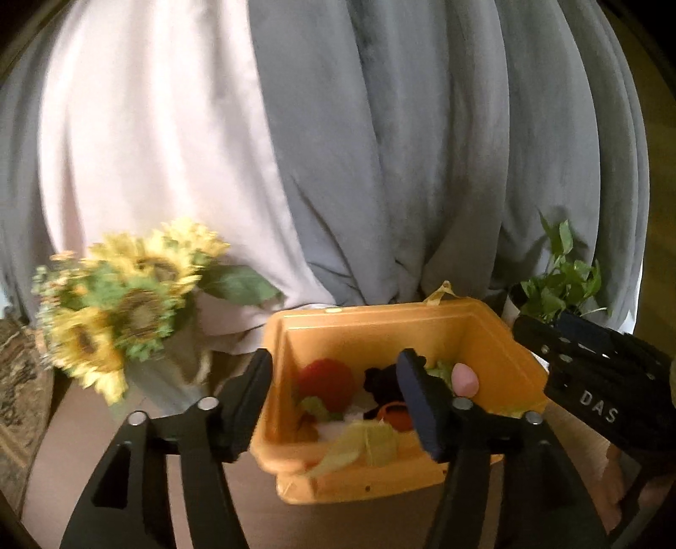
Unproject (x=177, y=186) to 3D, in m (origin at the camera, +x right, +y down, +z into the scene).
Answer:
(-0.221, -0.141, 0.298)

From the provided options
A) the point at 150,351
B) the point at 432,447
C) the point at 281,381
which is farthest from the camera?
the point at 281,381

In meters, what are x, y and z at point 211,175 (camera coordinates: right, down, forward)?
(-0.156, -0.141, 0.281)

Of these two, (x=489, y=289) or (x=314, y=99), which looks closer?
(x=314, y=99)

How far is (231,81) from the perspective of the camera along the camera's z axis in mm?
253

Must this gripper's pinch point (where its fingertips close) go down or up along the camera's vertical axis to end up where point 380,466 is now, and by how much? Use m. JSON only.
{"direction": "down", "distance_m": 0.092}

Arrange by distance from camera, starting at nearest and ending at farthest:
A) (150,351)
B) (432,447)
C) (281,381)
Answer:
(432,447)
(150,351)
(281,381)

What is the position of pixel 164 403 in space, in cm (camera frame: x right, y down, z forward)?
(-22.2, 15.2, 26.0)

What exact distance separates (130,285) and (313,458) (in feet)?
0.669

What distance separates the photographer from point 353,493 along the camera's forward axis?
214 millimetres

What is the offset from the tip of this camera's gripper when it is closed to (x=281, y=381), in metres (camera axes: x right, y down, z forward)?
(-0.051, 0.055, 0.103)

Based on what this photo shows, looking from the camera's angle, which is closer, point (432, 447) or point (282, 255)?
point (432, 447)

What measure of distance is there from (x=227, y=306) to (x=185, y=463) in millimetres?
371

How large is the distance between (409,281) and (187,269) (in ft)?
1.059

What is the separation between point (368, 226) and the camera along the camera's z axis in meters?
0.333

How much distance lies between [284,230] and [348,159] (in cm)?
15.6

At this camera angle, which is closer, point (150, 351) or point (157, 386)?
point (150, 351)

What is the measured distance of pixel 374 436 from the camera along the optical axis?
0.151 m

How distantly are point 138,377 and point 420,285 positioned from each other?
430 mm

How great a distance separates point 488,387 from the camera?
0.903 feet

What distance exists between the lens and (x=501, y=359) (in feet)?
0.838

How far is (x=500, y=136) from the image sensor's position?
23.1cm

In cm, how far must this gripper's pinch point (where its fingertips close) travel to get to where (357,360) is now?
21.6

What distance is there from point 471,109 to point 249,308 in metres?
0.438

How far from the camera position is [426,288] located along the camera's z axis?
16.08 inches

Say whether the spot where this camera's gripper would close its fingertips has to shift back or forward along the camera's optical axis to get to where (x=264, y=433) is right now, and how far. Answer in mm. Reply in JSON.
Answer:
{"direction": "forward", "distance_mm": 35}

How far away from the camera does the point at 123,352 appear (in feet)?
0.514
